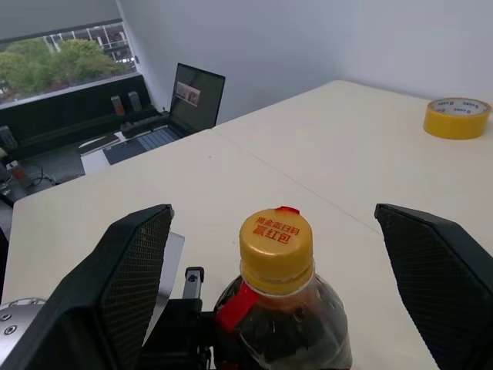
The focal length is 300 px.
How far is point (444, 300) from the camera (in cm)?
6.9
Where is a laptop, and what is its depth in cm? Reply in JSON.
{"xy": [197, 89], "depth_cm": 94.2}
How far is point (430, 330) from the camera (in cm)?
7.4
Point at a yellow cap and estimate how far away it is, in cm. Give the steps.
Location: (276, 240)
Opposite edges: (275, 209), (277, 294)
Apparent span = sqrt((277 - 275)^2 + (294 - 209)^2) = 85 px
Actual span: about 3.1 cm
Depth = focal length * actual span / apparent span = 300 * 3.1 / 85 = 10.9 cm
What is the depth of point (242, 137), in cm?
65.7
